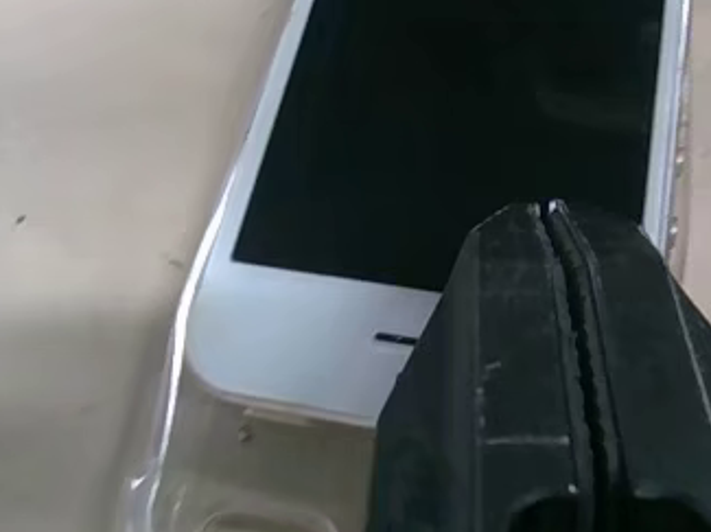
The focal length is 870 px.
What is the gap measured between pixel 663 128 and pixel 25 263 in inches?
3.33

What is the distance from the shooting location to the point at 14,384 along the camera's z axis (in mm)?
109

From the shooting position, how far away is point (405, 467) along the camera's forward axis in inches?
2.46

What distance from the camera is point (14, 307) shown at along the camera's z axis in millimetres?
114

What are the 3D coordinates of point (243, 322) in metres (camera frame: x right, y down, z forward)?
(-0.013, 0.007, 0.107)

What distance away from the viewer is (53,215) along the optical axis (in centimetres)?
11.9

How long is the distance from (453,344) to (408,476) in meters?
0.01

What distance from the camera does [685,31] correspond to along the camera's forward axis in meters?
0.12

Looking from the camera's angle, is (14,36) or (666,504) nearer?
(666,504)

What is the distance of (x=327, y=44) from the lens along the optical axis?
0.396 feet

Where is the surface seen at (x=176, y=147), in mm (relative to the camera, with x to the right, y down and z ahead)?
(-24, -16, 121)

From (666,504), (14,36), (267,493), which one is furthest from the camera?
(14,36)

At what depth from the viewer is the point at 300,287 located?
0.351 feet

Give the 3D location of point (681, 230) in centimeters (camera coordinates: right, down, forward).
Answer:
(4.1, -0.4, 10.6)

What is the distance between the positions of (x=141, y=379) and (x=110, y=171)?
3.0cm

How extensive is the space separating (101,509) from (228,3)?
2.87 inches

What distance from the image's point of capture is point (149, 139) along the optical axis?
122 millimetres

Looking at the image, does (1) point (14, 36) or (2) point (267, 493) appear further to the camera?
(1) point (14, 36)

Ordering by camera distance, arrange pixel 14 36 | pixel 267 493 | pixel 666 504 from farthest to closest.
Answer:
pixel 14 36, pixel 267 493, pixel 666 504

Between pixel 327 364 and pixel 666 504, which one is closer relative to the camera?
pixel 666 504

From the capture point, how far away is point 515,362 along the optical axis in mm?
65
